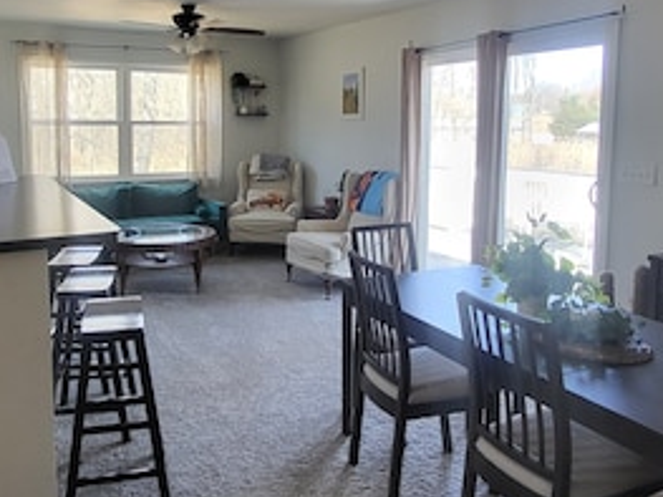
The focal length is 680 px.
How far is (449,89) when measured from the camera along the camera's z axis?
550cm

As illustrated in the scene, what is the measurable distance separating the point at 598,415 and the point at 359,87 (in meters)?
4.97

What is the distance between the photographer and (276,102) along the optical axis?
772 cm

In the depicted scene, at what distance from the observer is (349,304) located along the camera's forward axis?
9.96 ft

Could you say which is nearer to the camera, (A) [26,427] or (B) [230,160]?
(A) [26,427]

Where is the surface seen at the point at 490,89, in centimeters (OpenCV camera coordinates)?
(107, -110, 466)

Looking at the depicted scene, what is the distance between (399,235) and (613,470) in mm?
1708

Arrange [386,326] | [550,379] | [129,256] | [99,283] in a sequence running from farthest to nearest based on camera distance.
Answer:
[129,256] → [99,283] → [386,326] → [550,379]

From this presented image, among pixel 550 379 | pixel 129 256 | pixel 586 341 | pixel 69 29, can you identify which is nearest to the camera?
pixel 550 379

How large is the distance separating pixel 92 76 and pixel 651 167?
531cm

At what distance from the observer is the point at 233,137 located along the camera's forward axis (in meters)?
7.55

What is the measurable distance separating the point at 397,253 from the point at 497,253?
118cm

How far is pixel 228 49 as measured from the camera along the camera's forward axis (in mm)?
7309

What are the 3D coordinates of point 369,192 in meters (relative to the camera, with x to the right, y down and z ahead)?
(0.31, -0.50, 5.94)

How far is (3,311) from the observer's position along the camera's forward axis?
1993 millimetres

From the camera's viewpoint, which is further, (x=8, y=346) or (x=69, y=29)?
(x=69, y=29)

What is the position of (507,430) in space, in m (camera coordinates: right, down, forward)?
(0.50, 0.52, 2.07)

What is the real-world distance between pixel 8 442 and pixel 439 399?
4.79ft

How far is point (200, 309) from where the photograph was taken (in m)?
4.95

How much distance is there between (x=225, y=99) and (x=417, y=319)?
18.2 ft

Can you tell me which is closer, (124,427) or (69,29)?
(124,427)

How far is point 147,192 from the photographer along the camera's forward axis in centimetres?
673

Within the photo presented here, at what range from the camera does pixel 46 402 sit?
2.11m
